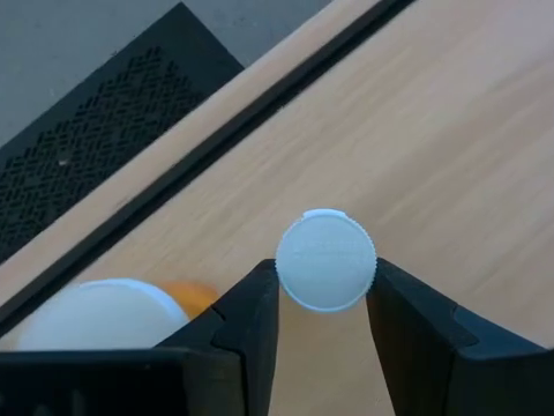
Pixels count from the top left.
Would the claim 'the orange bottle at [192, 299] sits to the left of the white-capped bottle at [326, 260] from the camera's view' be accurate?
yes
If the white-capped bottle at [326, 260] and the orange bottle at [192, 299] were packed into a tray keeping their left-to-right order from the photo, which end would the orange bottle at [192, 299] go in, left or right?
left
